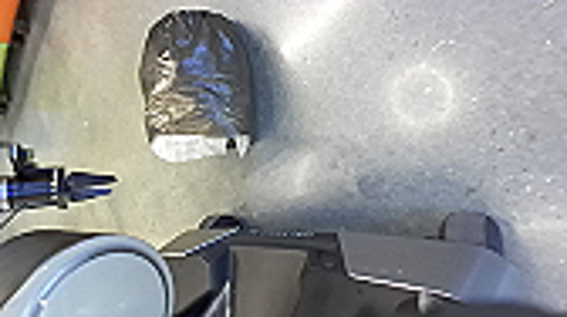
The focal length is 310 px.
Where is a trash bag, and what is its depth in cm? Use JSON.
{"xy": [197, 79], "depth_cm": 63.8}
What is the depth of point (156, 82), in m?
0.665
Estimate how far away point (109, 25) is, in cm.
114.0
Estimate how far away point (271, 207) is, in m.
0.785
